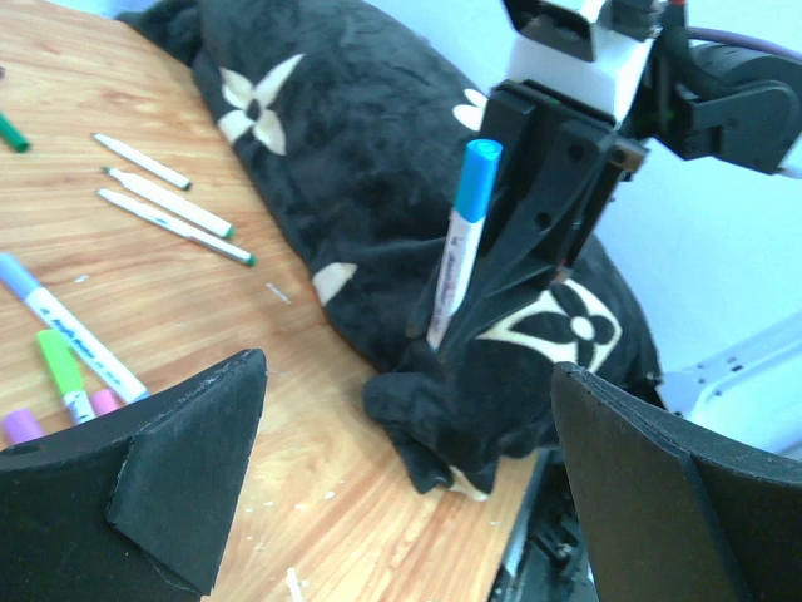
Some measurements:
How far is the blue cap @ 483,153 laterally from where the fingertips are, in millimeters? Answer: Looks like 26 millimeters right.
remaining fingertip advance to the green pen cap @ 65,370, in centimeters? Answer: About 5.6 centimeters, forward only.
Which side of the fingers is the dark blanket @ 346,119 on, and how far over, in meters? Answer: Around 0.068 meters left.
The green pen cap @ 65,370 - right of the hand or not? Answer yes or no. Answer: no
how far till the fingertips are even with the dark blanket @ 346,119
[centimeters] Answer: Something like 35.8 centimeters.
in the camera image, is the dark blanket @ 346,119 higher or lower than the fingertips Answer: The dark blanket @ 346,119 is higher in the camera image.
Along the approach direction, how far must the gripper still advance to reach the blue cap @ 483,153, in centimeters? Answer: About 7.3 centimeters.
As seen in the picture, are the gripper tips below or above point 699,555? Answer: The gripper tips appear above point 699,555 in the picture.
